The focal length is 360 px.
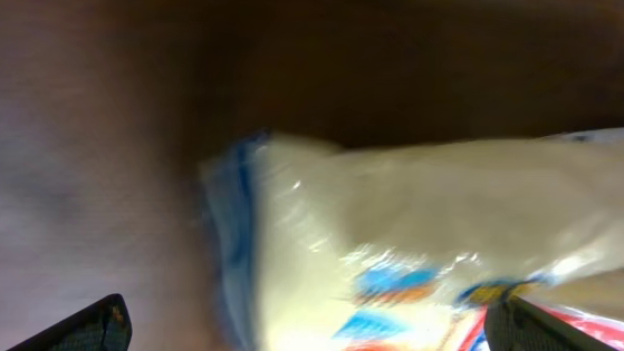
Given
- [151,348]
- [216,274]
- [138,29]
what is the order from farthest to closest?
[151,348] → [216,274] → [138,29]

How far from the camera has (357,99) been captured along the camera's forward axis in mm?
87

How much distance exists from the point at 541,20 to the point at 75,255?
139 mm

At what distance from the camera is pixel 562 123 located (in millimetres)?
96

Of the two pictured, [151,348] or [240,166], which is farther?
[151,348]

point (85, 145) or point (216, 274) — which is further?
point (216, 274)

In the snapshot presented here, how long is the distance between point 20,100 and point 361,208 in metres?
0.08

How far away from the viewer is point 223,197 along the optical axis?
100 millimetres

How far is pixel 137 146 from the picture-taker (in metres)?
0.09

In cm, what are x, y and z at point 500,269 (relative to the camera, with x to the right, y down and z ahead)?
(5.0, 2.5, 9.4)

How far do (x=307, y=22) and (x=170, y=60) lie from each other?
0.03 metres

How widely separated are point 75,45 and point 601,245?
135 mm

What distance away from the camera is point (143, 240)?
0.11m

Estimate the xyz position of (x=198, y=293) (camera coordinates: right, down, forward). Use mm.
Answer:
(-40, 42, 126)

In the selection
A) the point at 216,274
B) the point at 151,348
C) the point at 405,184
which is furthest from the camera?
the point at 151,348

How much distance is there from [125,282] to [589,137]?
14.7 cm

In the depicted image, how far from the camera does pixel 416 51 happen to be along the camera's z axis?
0.08m

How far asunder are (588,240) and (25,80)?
0.14 m

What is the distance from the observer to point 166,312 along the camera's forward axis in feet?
0.43

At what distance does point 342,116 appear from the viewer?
0.09m

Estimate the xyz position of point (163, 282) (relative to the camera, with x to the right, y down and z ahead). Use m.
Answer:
(-0.050, 0.036, 0.121)

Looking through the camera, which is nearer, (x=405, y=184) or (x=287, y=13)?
(x=287, y=13)

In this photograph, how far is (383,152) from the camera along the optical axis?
3.78 inches
